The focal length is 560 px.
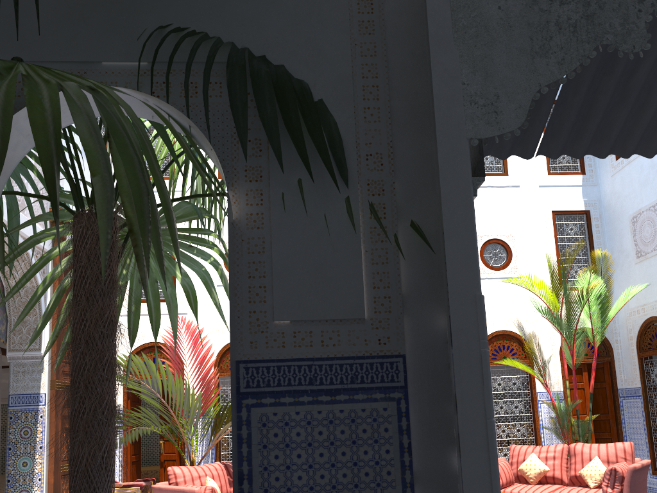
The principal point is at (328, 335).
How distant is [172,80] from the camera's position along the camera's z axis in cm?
165

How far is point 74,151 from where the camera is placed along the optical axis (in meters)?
2.01

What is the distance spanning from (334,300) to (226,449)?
22.5 feet

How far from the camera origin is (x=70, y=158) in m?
1.90

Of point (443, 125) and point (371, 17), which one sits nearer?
point (443, 125)

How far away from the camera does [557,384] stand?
20.9 feet

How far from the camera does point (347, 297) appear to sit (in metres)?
1.58

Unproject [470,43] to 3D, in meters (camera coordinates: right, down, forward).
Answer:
(0.36, -0.73, 1.41)

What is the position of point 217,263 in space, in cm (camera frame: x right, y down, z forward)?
(-56, -37, 286)

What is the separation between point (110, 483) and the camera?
188cm

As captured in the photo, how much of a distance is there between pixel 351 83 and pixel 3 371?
20.2 ft

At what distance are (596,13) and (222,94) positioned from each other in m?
1.03

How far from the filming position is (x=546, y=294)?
606 centimetres

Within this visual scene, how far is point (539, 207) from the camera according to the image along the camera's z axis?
6666 mm

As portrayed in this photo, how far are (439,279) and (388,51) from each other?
0.73 meters

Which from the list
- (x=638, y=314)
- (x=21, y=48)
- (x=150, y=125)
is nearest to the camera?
(x=21, y=48)

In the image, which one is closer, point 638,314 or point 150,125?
point 150,125

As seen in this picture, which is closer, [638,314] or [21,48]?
[21,48]

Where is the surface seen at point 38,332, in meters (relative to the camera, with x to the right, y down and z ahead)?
(-1.36, -0.01, 2.64)

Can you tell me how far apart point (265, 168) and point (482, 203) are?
18.0 ft

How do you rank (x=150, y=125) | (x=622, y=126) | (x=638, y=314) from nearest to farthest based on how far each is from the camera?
(x=622, y=126) → (x=150, y=125) → (x=638, y=314)

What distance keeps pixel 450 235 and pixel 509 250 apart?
5579 millimetres

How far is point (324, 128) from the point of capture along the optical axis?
1648 millimetres
